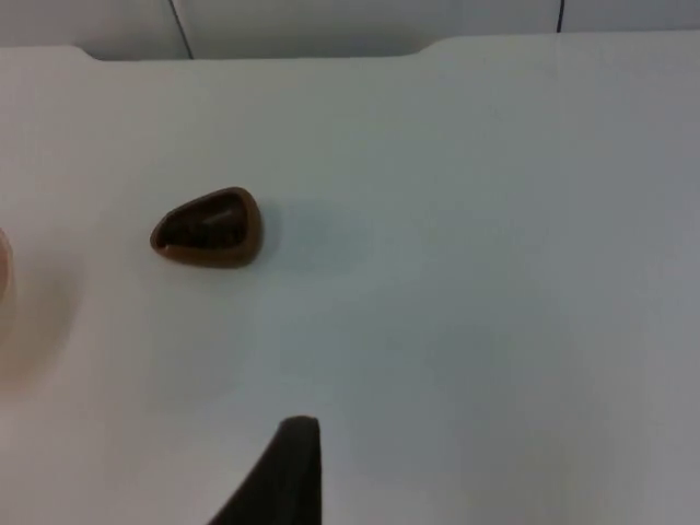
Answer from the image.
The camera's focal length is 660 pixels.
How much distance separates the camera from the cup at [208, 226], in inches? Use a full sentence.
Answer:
Measured from the camera, the cup at [208, 226] is 22.6 in away.
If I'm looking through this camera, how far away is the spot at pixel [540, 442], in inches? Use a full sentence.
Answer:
From the lens, the spot at pixel [540, 442] is about 17.7 in away.
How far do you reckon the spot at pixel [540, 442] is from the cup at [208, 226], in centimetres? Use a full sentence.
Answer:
Measured point to point, the spot at pixel [540, 442] and the cup at [208, 226] are 31.9 cm apart.
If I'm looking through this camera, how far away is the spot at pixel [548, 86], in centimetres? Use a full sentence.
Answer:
From the lens, the spot at pixel [548, 86] is about 63.1 cm away.
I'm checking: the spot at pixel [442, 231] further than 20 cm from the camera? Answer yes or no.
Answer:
yes
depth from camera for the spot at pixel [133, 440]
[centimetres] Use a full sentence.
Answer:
The spot at pixel [133, 440] appears at a camera distance of 48.9 cm.
